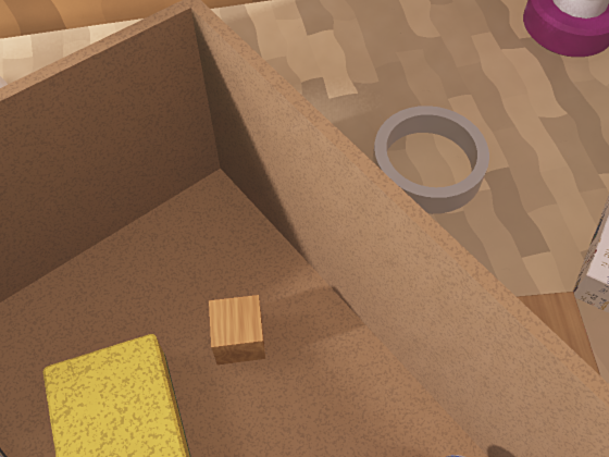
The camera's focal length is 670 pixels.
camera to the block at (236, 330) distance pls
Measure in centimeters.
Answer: It's about 45.4 cm away.
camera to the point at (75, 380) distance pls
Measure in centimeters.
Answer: It's about 43.5 cm away.
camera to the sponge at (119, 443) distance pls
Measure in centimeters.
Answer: It's about 41.4 cm away.
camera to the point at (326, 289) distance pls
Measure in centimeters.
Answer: It's about 50.7 cm away.
